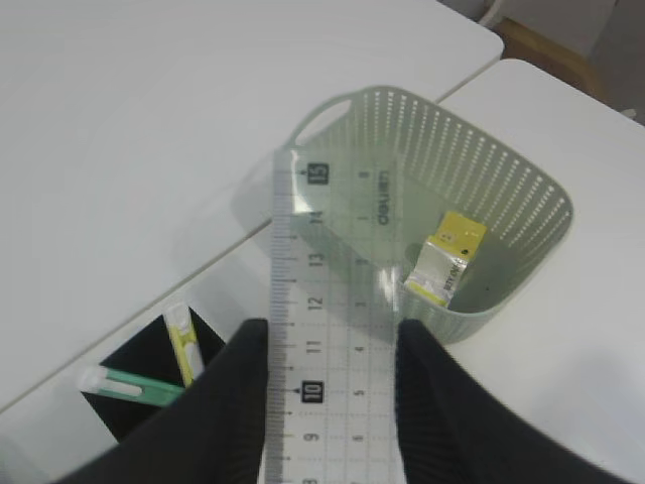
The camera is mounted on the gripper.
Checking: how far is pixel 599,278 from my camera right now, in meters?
0.429

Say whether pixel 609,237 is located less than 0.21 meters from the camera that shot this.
no

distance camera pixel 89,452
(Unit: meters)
0.358

